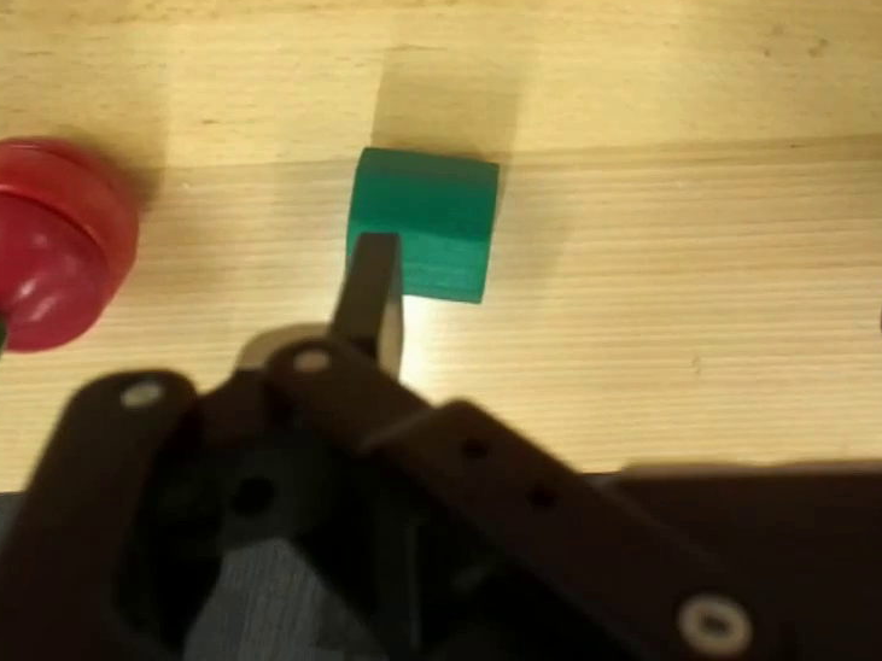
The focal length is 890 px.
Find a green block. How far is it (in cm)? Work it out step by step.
Pixel: (433, 215)
Opposite edges: (349, 214), (491, 234)
Size in the image = √((491 − 349)² + (234 − 214)²) = 143 px
Physical size ≈ 3.6 cm
Distance from the camera = focal length × physical size / size in the image = 890 × 3.6 / 143 = 22.4 cm
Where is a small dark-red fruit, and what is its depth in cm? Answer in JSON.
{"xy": [22, 245], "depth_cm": 21.4}
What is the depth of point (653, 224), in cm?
26.3
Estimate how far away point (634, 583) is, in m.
0.070
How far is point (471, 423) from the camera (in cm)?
9.2
